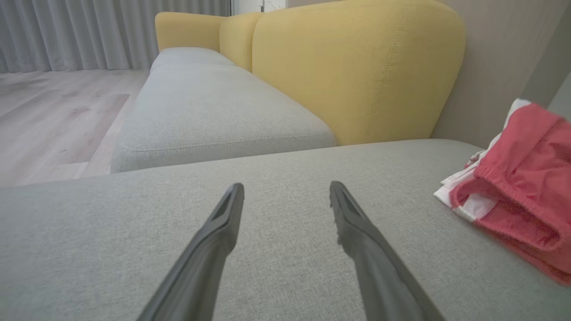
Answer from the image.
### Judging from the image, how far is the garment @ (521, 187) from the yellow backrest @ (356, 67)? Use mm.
476mm

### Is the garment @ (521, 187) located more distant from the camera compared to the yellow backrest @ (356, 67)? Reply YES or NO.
NO

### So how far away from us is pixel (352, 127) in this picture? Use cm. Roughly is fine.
63cm

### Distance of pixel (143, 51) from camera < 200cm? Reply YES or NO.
NO

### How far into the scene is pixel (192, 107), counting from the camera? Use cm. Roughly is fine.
58cm

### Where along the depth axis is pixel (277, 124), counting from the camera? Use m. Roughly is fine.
0.57m

